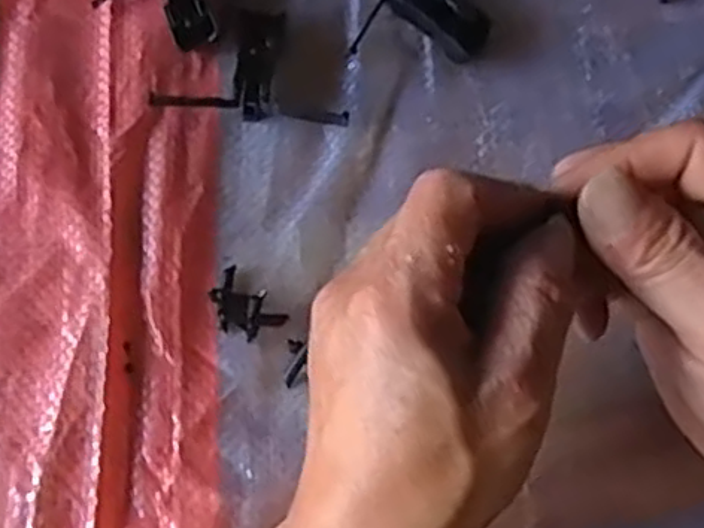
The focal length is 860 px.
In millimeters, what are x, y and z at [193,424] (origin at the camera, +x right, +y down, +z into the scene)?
(-61, 62, 322)

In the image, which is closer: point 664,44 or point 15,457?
point 15,457

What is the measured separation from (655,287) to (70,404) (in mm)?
207

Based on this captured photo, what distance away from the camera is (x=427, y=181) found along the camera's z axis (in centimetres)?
25.4

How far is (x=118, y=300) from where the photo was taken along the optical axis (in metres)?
0.33

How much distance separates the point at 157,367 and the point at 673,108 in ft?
0.82

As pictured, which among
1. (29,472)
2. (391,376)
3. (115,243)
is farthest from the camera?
(115,243)

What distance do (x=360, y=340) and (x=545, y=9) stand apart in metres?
0.23

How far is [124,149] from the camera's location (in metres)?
0.35

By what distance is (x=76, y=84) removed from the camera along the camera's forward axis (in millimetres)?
365

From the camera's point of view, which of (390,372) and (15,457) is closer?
(390,372)

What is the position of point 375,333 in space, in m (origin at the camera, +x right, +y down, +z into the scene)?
(0.006, 0.019, 0.236)

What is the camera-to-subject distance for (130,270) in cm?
33.8

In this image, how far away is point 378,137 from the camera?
377mm

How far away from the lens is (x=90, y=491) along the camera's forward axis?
30.4 centimetres

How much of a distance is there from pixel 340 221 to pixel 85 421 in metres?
0.13

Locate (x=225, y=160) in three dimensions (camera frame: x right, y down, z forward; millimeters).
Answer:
(-54, -44, 365)

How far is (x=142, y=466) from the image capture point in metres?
0.31

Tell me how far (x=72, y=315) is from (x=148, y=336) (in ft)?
0.10

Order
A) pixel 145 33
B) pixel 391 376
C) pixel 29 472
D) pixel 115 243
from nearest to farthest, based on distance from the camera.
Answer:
pixel 391 376 < pixel 29 472 < pixel 115 243 < pixel 145 33

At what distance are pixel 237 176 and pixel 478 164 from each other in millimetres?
103

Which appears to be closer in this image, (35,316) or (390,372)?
(390,372)

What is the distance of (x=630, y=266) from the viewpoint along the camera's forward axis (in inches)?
10.54
